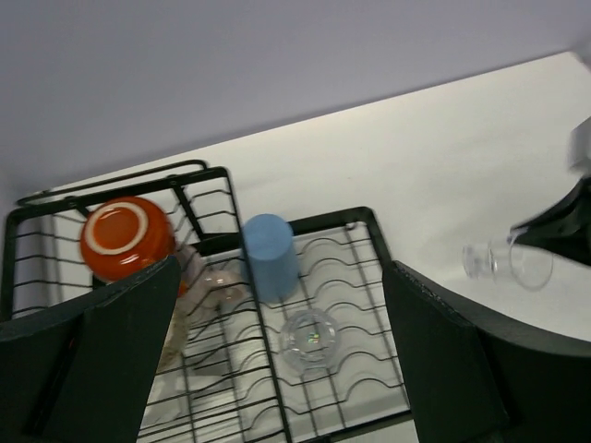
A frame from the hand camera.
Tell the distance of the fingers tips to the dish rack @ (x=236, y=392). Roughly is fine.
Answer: approx. 39 centimeters
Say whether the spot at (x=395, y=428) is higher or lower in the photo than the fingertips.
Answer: lower
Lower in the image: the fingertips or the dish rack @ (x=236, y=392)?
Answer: the dish rack @ (x=236, y=392)
